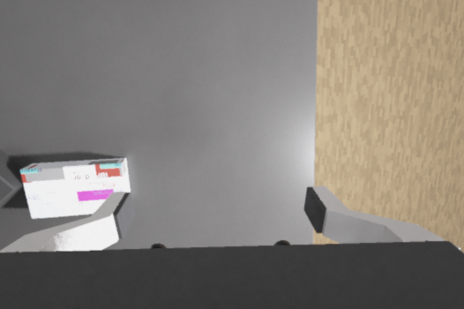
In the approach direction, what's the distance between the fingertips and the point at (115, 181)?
Roughly 9.3 centimeters.
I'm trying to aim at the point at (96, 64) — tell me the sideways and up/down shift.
10.0 centimeters to the left and 5.2 centimeters up.
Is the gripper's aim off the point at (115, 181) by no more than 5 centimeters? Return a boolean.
false
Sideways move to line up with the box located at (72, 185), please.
Something like 12.1 centimeters to the left.
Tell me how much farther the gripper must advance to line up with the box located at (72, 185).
I'd say 8.8 centimeters.
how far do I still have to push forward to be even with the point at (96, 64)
Estimated 13.0 centimeters.
